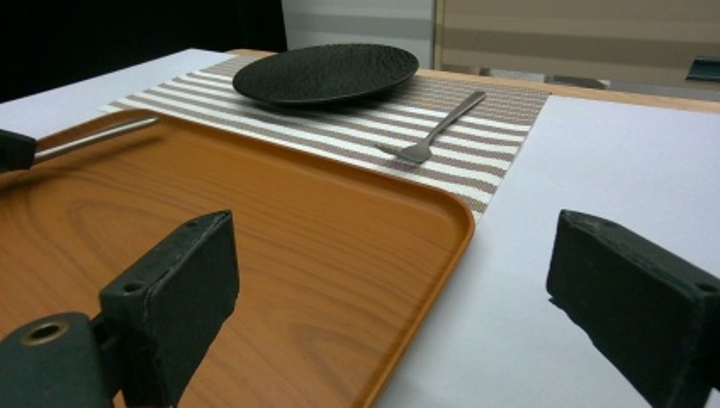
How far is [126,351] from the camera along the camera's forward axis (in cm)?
6.1

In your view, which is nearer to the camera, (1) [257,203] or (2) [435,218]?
(2) [435,218]

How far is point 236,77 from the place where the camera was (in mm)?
413

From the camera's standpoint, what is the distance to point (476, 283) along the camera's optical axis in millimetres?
183

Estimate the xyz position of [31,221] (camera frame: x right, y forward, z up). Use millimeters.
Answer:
(-220, 246, -12)

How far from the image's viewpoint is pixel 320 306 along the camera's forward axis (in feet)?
0.57

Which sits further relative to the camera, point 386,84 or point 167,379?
point 386,84

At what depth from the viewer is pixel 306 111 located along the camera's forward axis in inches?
14.83

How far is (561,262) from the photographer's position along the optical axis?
0.09m

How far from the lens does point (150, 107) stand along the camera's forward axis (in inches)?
16.45

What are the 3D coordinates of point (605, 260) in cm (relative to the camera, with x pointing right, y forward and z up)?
(5.3, 7.9, -1.2)

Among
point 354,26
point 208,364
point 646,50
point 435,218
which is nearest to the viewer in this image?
point 208,364

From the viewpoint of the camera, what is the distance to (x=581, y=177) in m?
0.25

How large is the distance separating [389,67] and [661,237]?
0.32 metres

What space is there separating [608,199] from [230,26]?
4.794ft

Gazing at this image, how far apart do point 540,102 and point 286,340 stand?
1.073ft

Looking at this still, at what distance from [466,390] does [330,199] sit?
0.14 m
